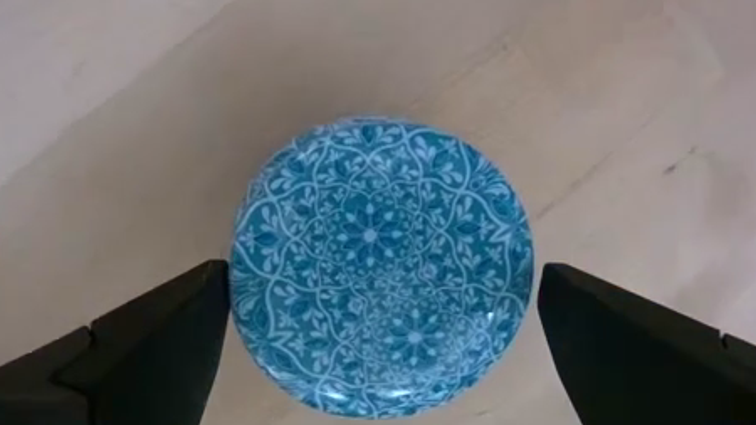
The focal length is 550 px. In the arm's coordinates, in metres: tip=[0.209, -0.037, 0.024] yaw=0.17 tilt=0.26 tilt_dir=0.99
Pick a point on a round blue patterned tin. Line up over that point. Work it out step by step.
Round blue patterned tin: at (382, 252)
Going straight down, the gripper lands at: (382, 284)
Error right in the picture ≈ 0.000 m
Error up in the picture ≈ 0.007 m
Picture right, in the arm's axes = (cos(yaw), sin(yaw)) = (cos(0.17), sin(0.17)) = (0.986, 0.169)
Picture up, in the arm's axes = (-sin(yaw), cos(yaw)) = (-0.169, 0.986)
Move = error right × picture right + error up × picture up = 0.000 × (0.986, 0.169) + 0.007 × (-0.169, 0.986) = (-0.001, 0.007) m
New position = tip + move = (0.209, -0.037) + (-0.001, 0.007) = (0.208, -0.030) m
Distance to move = √((-0.001)² + 0.007²) = 0.007 m
Lined up to begin with (within 0.02 m)? 0.007 < 0.02, so yes
